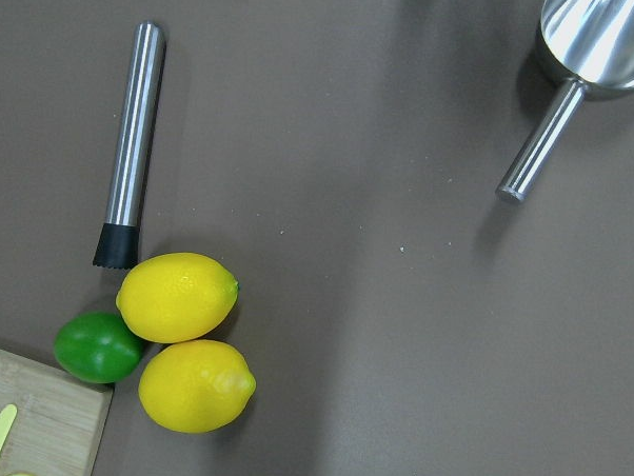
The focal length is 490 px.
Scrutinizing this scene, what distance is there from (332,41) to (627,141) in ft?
0.792

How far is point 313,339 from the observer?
38.9 centimetres

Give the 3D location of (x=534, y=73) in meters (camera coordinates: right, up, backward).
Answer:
(0.169, 0.128, -0.377)

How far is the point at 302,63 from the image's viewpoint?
1.315ft

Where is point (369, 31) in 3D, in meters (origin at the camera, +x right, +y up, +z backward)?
(0.043, 0.169, -0.395)

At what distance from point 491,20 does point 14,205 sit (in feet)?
1.416

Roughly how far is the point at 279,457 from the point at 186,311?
14.3 centimetres

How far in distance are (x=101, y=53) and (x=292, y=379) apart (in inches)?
12.77

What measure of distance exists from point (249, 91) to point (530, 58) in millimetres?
226

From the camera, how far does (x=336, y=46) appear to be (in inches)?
15.67

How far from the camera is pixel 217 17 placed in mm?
412

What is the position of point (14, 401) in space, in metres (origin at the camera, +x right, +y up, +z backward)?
(-0.249, -0.135, -0.401)

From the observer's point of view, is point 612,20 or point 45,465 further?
point 45,465

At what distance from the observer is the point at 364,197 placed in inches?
15.33

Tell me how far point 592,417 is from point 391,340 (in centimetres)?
15.7

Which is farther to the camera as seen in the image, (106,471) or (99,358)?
(106,471)

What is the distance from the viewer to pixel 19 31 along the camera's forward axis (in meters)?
0.435

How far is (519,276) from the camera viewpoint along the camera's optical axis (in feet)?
1.221

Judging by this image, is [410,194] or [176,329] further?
[410,194]

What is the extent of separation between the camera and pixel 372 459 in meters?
0.380

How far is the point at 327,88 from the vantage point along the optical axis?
39.7 cm
